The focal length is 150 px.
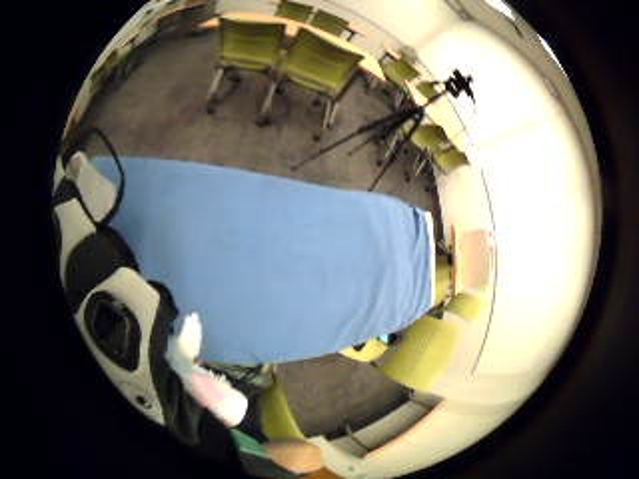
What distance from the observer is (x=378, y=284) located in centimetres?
43.7

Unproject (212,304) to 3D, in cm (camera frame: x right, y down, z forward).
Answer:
(-22.2, 14.7, 23.5)

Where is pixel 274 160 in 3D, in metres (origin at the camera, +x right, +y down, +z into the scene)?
(-0.404, -0.570, 1.122)

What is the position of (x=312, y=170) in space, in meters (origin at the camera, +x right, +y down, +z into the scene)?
(-0.104, -0.527, 1.266)

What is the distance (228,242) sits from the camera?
0.883 ft

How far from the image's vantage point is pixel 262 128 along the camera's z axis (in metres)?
1.10

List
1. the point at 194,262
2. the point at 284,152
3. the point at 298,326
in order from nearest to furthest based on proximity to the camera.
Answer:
the point at 194,262 → the point at 298,326 → the point at 284,152

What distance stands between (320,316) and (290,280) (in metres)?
0.12

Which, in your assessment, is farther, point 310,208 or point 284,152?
point 284,152

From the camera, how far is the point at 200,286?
22.9 centimetres

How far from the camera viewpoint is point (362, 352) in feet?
2.39

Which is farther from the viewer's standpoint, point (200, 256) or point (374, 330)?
point (374, 330)

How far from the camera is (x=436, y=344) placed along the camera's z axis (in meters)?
0.61

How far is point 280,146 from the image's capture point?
45.60 inches

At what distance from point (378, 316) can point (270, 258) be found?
375 mm

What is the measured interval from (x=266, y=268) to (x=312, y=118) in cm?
163.9

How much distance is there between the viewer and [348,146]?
150.3 cm

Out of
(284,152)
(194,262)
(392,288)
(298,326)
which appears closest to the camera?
(194,262)

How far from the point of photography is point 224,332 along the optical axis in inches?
9.27

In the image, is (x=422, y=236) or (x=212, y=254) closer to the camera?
(x=212, y=254)

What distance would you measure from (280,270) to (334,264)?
0.14 meters

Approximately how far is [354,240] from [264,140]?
3.930 feet

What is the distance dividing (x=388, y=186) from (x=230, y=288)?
1.87 meters
